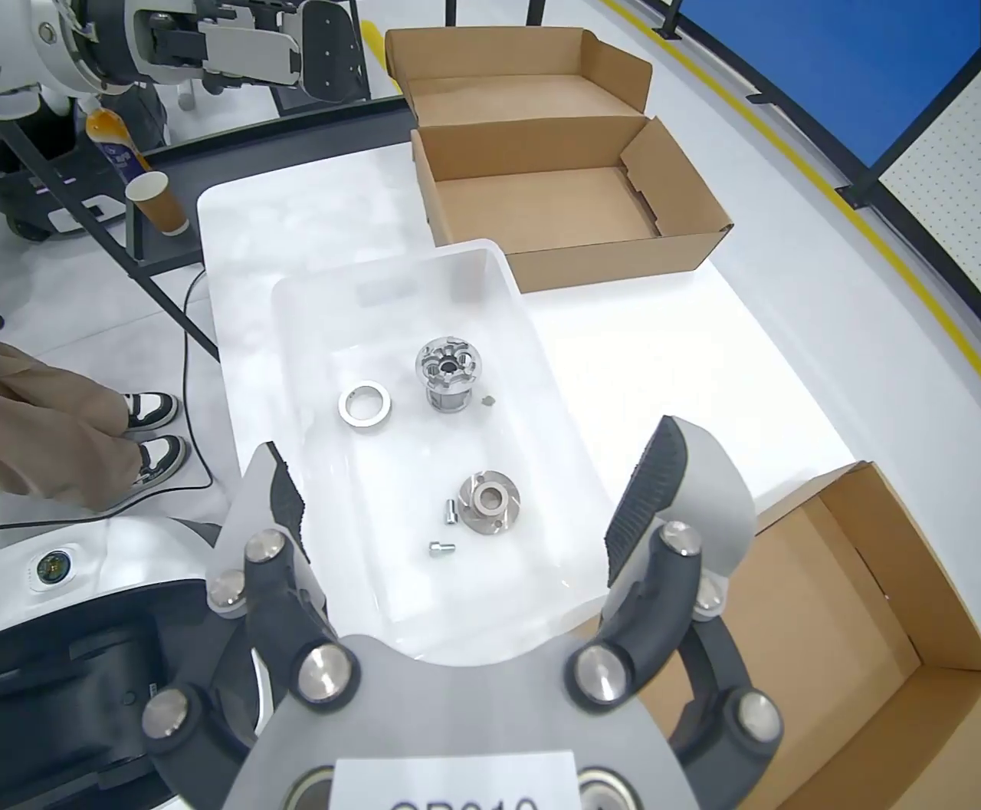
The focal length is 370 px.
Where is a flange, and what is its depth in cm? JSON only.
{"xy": [492, 504], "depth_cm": 32.5}
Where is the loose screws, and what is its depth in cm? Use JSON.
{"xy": [444, 548], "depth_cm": 30.7}
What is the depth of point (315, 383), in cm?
34.8
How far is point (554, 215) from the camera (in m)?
0.481
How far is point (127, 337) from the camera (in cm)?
103.8
